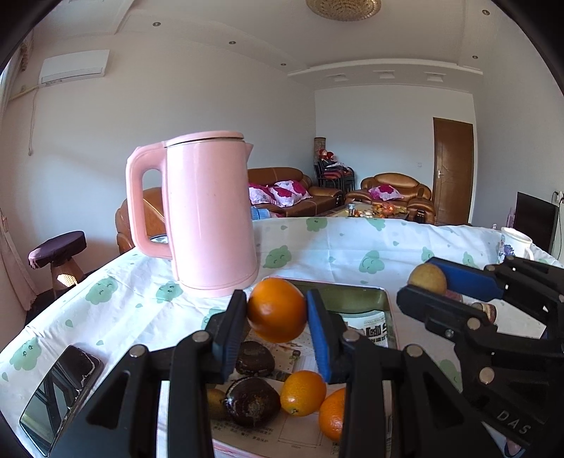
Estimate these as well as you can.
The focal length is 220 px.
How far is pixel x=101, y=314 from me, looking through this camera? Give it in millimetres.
Its depth is about 219mm.

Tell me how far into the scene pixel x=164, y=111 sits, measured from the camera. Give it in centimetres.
It's roughly 190.5cm from the lens.

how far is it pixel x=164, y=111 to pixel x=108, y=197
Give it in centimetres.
Roughly 115.9cm in a straight line.

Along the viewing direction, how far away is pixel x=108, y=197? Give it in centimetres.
Pixel x=108, y=197 sits about 166.1cm away.

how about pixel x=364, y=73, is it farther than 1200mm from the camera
yes

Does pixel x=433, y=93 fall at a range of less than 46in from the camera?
no

